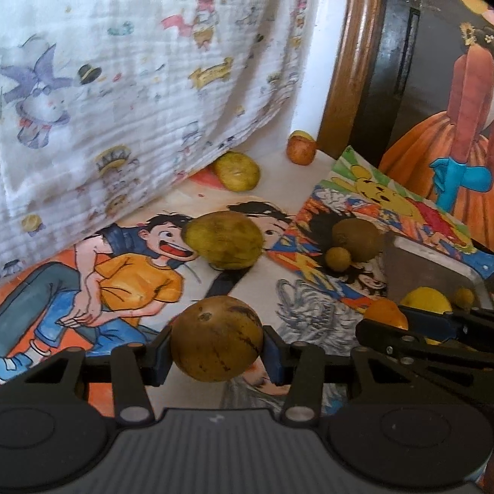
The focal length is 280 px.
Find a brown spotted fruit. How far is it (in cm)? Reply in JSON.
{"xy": [216, 337], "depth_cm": 12.5}
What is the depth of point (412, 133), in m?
0.633
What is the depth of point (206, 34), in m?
0.200
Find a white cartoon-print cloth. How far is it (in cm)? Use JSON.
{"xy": [81, 114], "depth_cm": 15.6}
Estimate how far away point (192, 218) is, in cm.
32.3
